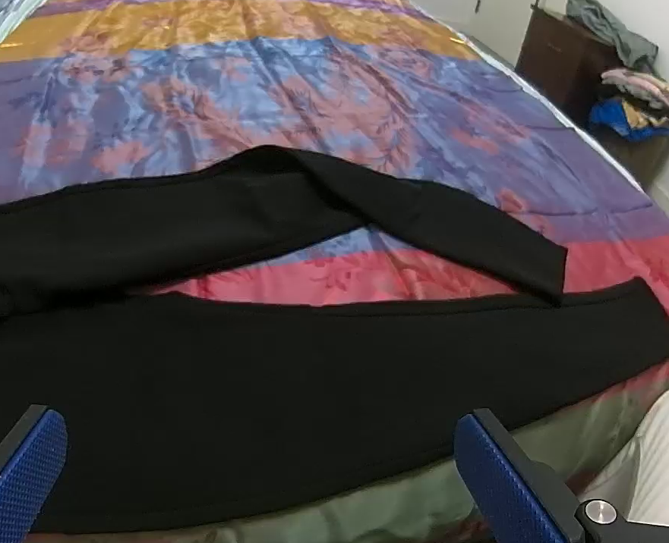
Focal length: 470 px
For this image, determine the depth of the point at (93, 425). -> 303mm
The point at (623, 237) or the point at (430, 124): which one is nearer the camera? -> The point at (623, 237)
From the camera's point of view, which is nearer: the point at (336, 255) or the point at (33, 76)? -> The point at (336, 255)
